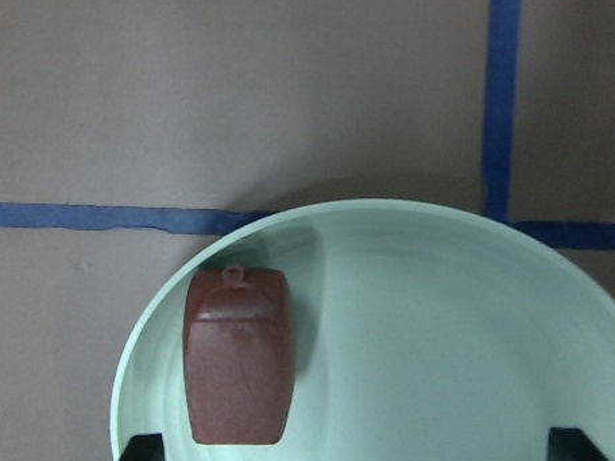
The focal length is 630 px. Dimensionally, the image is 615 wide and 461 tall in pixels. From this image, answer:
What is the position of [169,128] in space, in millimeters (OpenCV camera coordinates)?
(-50, -37, 226)

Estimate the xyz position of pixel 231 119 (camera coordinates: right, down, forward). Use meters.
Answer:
(-0.027, -0.040, 0.222)

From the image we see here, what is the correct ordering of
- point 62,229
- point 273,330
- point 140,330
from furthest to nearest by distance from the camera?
point 62,229
point 140,330
point 273,330

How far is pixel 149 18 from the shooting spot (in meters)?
0.215

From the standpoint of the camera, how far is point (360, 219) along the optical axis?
0.207 meters

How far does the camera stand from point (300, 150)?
0.727 feet

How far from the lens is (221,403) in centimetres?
20.2

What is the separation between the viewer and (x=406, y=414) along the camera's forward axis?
0.788ft

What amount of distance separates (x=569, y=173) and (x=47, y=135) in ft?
0.614

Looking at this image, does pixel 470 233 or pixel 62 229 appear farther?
pixel 62 229

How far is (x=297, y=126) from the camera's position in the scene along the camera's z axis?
21.9 centimetres

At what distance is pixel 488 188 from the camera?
21.7 cm

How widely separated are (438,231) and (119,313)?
0.130m

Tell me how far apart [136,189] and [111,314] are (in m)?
0.054

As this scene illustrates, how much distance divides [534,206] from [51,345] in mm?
196

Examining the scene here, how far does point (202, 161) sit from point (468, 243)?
0.321 ft

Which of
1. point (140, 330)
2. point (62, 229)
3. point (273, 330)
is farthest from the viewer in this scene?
point (62, 229)

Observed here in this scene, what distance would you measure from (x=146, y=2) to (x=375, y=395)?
16.5 cm

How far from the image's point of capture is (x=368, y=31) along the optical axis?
0.681 ft

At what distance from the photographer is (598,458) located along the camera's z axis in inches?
5.11

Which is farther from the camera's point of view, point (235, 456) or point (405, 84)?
point (235, 456)

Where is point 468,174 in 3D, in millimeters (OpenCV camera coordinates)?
(56, -19, 216)

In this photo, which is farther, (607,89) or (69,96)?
(69,96)
